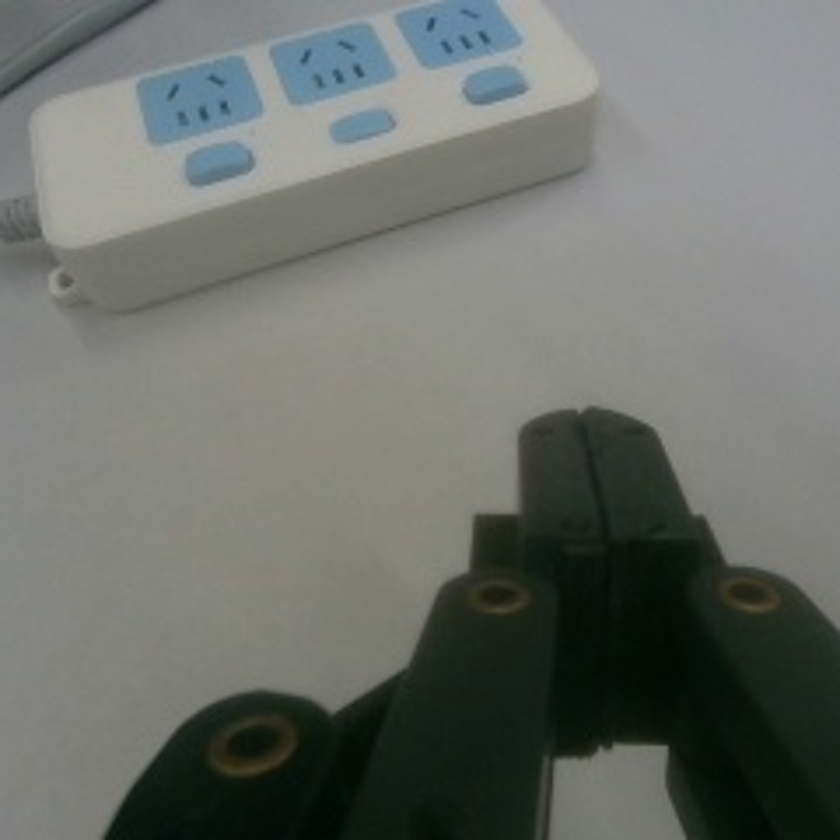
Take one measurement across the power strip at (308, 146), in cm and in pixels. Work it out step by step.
Physical size: about 16.4 cm
Edges: (43, 216), (592, 72)
Size in the image = sqrt((592 - 43)^2 + (216 - 72)^2) = 568 px
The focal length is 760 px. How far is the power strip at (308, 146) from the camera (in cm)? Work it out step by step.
Distance = focal length * physical size / size in the image = 760 * 16.4 / 568 = 21.9 cm
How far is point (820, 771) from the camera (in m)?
0.051
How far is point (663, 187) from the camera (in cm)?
25.1
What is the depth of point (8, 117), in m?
0.274
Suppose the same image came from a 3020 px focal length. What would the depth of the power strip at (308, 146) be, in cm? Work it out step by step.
Distance = focal length * physical size / size in the image = 3020 * 16.4 / 568 = 87.2 cm
